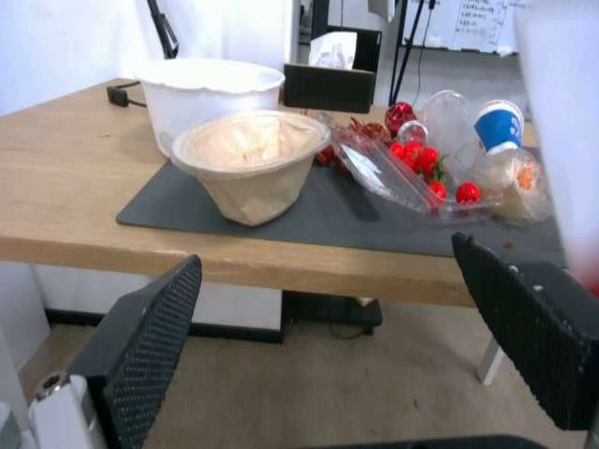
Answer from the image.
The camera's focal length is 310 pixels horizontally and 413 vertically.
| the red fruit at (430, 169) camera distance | 0.406 metres. |
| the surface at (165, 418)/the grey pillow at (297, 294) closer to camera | Grey pillow not visible. |
